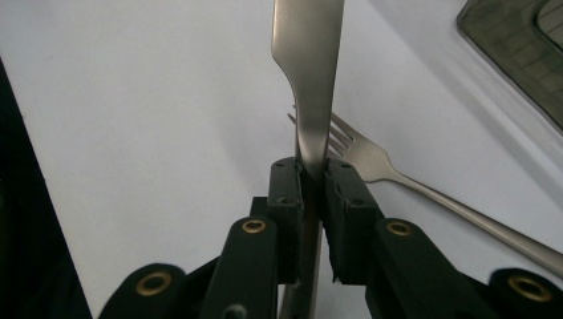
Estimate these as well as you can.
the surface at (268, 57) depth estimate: 18.5 cm
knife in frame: yes
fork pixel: (371, 162)
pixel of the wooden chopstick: not in this picture
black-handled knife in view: no
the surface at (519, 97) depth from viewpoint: 16.4 cm
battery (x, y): not found
